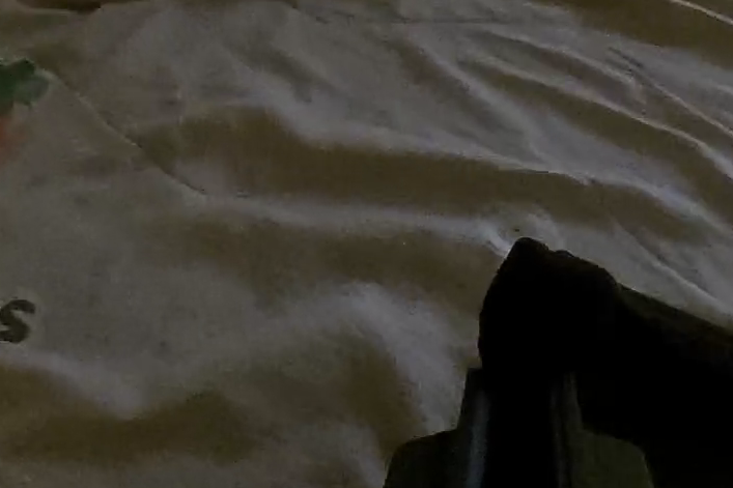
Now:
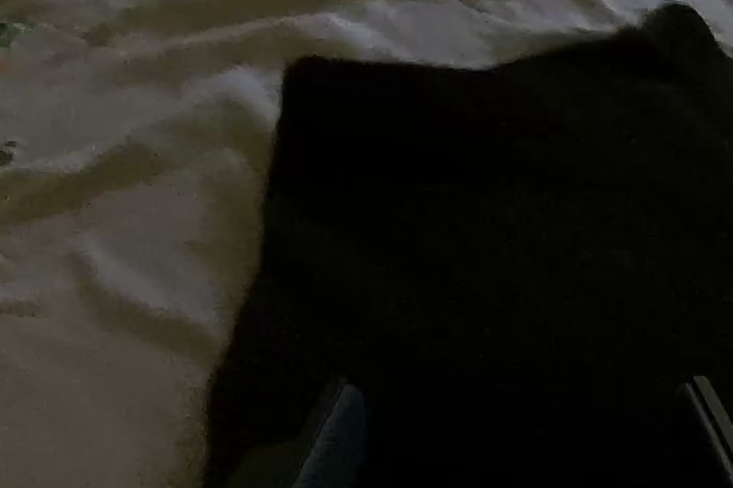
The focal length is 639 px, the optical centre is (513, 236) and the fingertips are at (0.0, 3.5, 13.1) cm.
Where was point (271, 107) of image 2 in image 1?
[411, 373]
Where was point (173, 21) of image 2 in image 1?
[263, 161]
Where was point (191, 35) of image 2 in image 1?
[290, 201]
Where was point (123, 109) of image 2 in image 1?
[190, 304]
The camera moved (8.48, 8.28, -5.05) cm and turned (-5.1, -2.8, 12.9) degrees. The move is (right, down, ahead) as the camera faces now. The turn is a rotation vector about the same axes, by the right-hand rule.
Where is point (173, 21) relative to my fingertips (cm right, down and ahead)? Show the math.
Match in image 1: (263, 161)
Lens distortion: too large to triangulate
Depth by eye ≈ 27.9 cm
Right of the camera ≈ -17.3 cm
Down from the camera ≈ -11.0 cm
From the fingertips = (right, down, depth) - fingertips = (-17.3, -11.0, 27.9) - (0.0, 3.5, 13.1) = (-17.3, -14.5, 14.8) cm
Between the fingers? no
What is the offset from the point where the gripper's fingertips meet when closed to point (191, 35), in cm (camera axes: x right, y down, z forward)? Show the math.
Match in image 1: (290, 201)
Lens distortion: too large to triangulate
Depth by eye ≈ 27.1 cm
Right of the camera ≈ -15.6 cm
Down from the camera ≈ -9.8 cm
From the fingertips = (right, down, depth) - fingertips = (-15.6, -9.8, 27.1) - (0.0, 3.5, 13.1) = (-15.6, -13.3, 14.0) cm
Between the fingers? no
